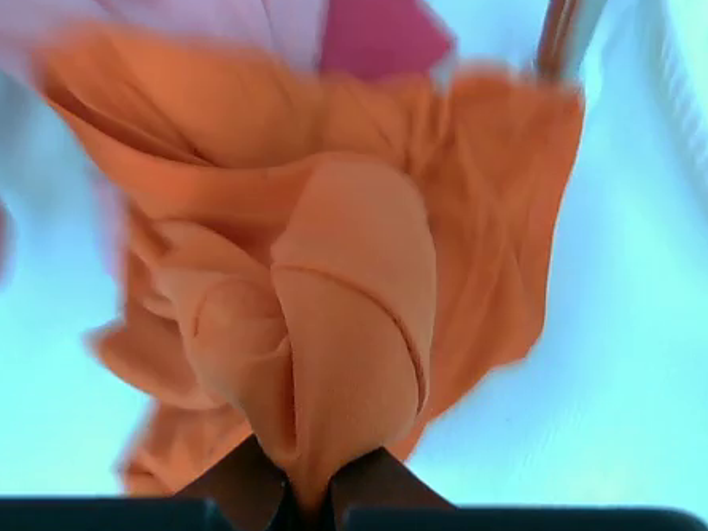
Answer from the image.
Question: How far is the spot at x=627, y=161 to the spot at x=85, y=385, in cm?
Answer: About 37.0 centimeters

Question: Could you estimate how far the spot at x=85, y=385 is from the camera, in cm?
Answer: About 40.1 centimeters

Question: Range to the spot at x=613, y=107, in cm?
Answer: About 38.5 centimeters

